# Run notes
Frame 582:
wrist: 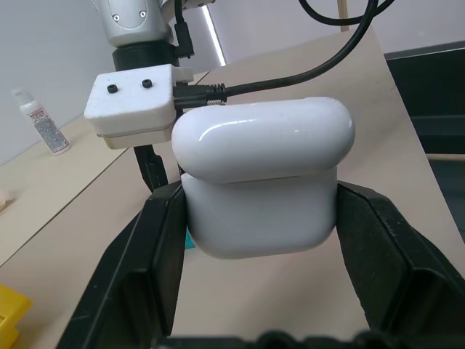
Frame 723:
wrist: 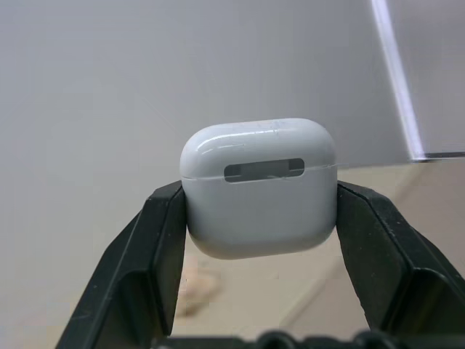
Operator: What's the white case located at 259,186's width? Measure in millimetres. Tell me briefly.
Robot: roughly 47mm
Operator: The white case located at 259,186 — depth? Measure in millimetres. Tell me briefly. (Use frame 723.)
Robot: 86mm, roughly.
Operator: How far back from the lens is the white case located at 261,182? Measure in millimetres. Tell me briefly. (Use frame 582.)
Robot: The depth is 85mm.
